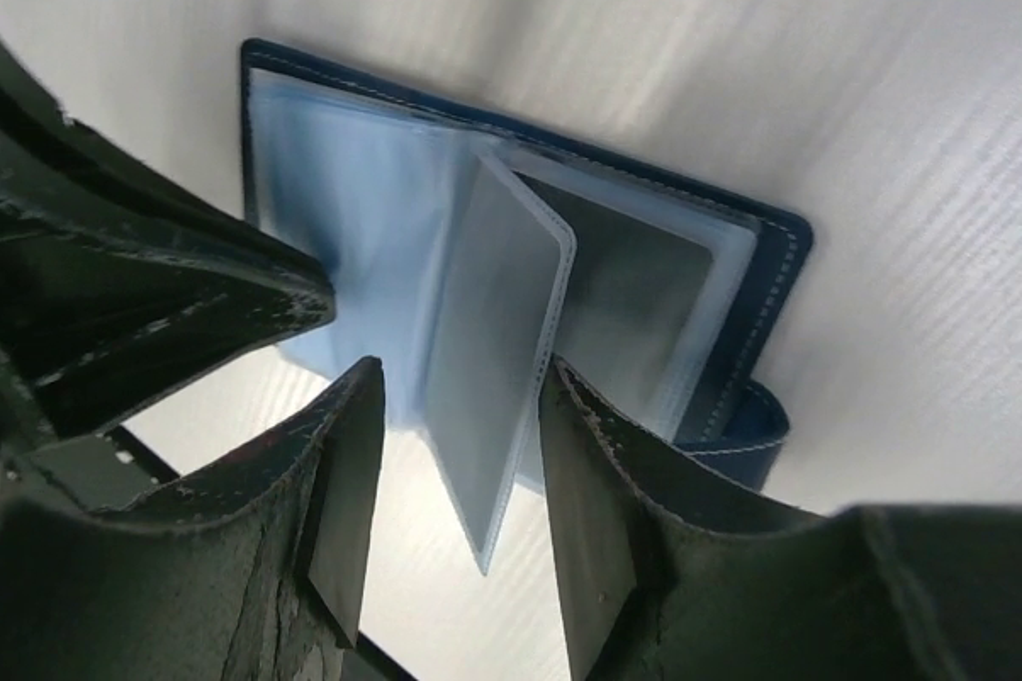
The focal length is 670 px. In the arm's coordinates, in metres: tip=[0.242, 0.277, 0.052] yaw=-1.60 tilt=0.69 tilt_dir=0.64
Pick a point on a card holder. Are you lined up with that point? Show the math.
Card holder: pixel (488, 243)
Where the gripper would land if lowered vertically: (487, 346)
Gap right in the picture: about -0.006 m
Gap up in the picture: about 0.022 m
Picture right, in the arm's axes = (cos(yaw), sin(yaw)) = (cos(-1.60), sin(-1.60)) = (-0.029, -1.000)
Picture up, in the arm's axes = (-sin(yaw), cos(yaw)) = (1.000, -0.029)
Move = gap right * picture right + gap up * picture up = -0.006 * (-0.029, -1.000) + 0.022 * (1.000, -0.029) = (0.022, 0.005) m
Target = tip + move = (0.242, 0.277) + (0.022, 0.005) = (0.264, 0.282) m
Distance to move = sqrt(0.022^2 + 0.005^2) = 0.023 m
Lined up (within 0.02 m)? 0.023 >= 0.02, so no
